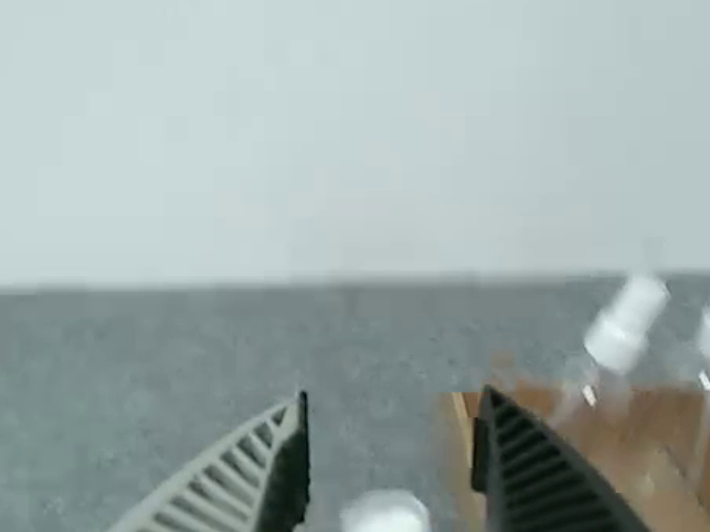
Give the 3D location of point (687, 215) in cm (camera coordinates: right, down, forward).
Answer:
(27.7, -4.2, 58.3)

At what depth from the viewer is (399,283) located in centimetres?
56.7

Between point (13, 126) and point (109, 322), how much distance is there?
0.139 meters

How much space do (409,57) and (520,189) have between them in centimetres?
14.0

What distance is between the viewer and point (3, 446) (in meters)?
0.405

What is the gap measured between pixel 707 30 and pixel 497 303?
0.802ft

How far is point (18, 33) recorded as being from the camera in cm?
42.8

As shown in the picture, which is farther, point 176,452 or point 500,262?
point 500,262

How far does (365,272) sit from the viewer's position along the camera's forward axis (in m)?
0.563

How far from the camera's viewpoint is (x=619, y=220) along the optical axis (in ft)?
1.885

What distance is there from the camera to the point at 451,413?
393 millimetres

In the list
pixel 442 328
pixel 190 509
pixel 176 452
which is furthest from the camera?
pixel 442 328

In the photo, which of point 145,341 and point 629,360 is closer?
point 629,360

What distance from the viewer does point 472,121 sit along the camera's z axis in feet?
1.655

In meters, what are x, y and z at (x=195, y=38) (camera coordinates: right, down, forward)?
(-0.097, -0.138, 0.444)

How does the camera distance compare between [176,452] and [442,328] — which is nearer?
[176,452]

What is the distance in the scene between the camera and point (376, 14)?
0.454 meters

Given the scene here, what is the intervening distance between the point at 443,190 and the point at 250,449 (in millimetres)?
439

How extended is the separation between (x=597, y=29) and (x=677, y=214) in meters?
0.185

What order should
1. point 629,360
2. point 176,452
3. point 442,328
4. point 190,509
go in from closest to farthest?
point 190,509 → point 629,360 → point 176,452 → point 442,328

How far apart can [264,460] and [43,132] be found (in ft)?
1.363

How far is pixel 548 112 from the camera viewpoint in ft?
1.674

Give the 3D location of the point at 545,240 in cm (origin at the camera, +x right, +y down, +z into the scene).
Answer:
(15.6, -2.1, 57.5)
